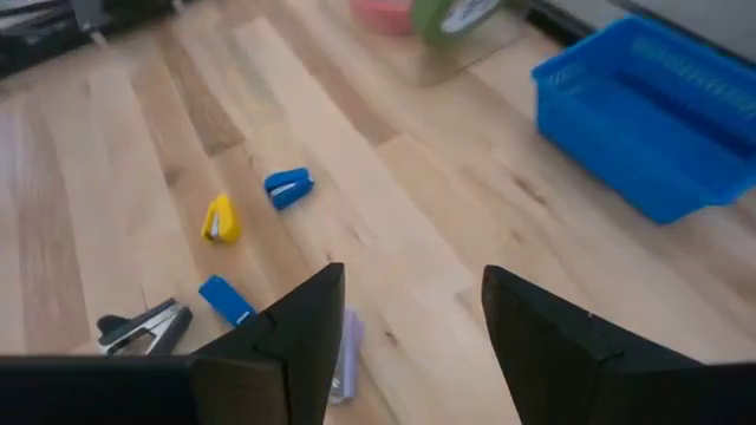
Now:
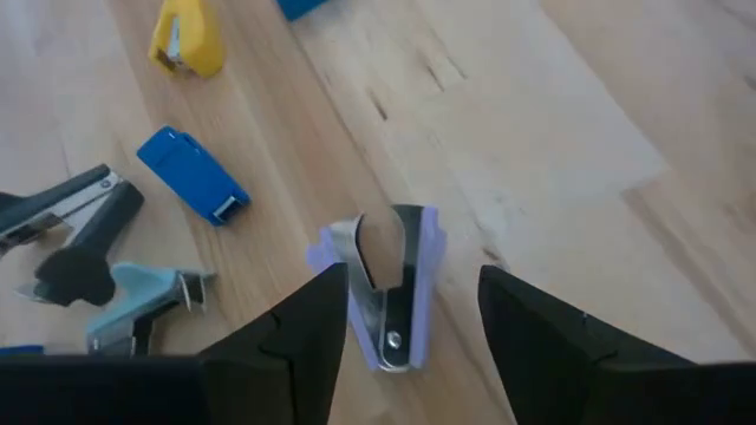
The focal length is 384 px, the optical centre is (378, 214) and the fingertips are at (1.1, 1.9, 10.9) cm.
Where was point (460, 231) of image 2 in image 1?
[372, 321]
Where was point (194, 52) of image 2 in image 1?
[226, 232]
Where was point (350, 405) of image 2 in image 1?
out of view
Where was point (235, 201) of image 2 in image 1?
[248, 314]
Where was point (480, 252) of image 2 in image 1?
[382, 332]
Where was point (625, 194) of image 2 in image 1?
[455, 295]
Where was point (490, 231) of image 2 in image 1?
[388, 320]
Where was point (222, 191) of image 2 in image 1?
[241, 309]
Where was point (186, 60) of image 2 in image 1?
[221, 236]
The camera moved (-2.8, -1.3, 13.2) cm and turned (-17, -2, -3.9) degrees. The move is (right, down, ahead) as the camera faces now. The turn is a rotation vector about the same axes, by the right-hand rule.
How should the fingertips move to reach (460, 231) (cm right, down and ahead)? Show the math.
Same point in image 1: (372, 321)
Lens distortion: small
Without the rotation = (372, 321) rotated by (17, 2, 3.9) degrees = (382, 204)
Shift in x = 382 - 460 = -78 px
Pixels from centre = 382 - 378 = 4 px
Depth = (focal length * move right - pixels from centre * move ahead) / shift = (384 * (-2.8) - 4 * 13.2) / (-78) = (-1075.2 - 52.8) / (-78) = -1128 / (-78) = 14.5 cm
Right of the camera = (x - centre x) * depth / focal length = (460 - 378) * 14.5 / 384 = 3.1 cm
Down from the camera = (y - centre y) * depth / focal length = (231 - 214) * 14.5 / 384 = 0.6 cm
From the fingertips = (right, down, depth) - fingertips = (3.1, 0.6, 14.5) - (1.1, 1.9, 10.9) = (2.0, -1.3, 3.6) cm
Between the fingers? no
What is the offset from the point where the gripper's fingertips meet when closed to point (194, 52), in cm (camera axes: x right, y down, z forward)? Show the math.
Same point in image 1: (226, 232)
Lens distortion: small
Without the rotation = (226, 232) rotated by (17, 2, 3.9) degrees = (239, 106)
Shift in y = 106 - 52 = 54 px
Pixels from centre = 106 - 214 = -108 px
Depth = (focal length * move down - pixels from centre * move ahead) / shift = (384 * (-1.3) - (-108) * 13.2) / 54 = (-499.2 - (-1425.6)) / 54 = 926.4 / 54 = 17.2 cm
Right of the camera = (x - centre x) * depth / focal length = (194 - 378) * 17.2 / 384 = -8.2 cm
Down from the camera = (y - centre y) * depth / focal length = (52 - 214) * 17.2 / 384 = -7.3 cm
From the fingertips = (right, down, depth) - fingertips = (-8.2, -7.3, 17.2) - (1.1, 1.9, 10.9) = (-9.3, -9.2, 6.3) cm
Between the fingers? no
